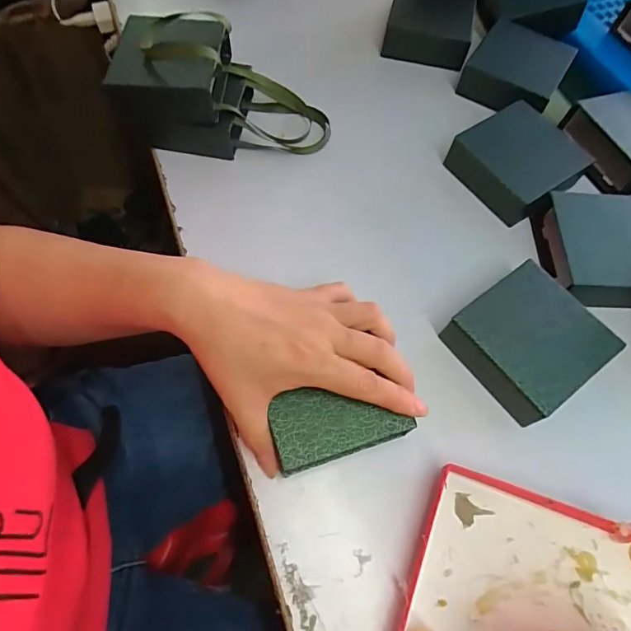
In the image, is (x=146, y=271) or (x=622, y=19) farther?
(x=622, y=19)

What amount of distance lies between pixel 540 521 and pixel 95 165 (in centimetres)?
114.8

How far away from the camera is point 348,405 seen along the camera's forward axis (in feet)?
1.02

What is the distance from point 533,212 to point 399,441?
24.3cm

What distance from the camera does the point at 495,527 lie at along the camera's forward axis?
309mm

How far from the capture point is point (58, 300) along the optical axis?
1.032ft

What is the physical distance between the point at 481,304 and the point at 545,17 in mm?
387

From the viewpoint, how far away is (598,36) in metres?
0.55

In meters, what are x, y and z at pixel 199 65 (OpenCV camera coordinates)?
(-0.094, -0.202, 0.365)

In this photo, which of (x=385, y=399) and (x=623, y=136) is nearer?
(x=385, y=399)

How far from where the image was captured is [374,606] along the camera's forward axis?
11.59 inches

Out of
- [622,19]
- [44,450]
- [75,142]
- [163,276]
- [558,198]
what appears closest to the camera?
[44,450]

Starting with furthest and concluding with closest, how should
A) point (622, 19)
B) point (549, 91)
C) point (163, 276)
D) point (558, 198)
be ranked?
point (622, 19) → point (549, 91) → point (558, 198) → point (163, 276)

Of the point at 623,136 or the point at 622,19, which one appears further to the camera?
the point at 622,19

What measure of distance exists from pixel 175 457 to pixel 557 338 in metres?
0.36

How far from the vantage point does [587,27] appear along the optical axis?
55.2cm

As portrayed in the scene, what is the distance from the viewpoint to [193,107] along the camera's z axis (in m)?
0.38

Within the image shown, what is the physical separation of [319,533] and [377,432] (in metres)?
0.08

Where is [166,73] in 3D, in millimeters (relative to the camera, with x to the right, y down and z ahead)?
(-123, -200, 374)

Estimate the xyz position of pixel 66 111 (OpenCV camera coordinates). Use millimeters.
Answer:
(-543, -444, 984)

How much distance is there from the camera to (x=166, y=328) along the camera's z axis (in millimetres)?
292

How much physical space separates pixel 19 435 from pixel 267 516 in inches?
6.24

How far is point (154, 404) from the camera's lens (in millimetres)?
482
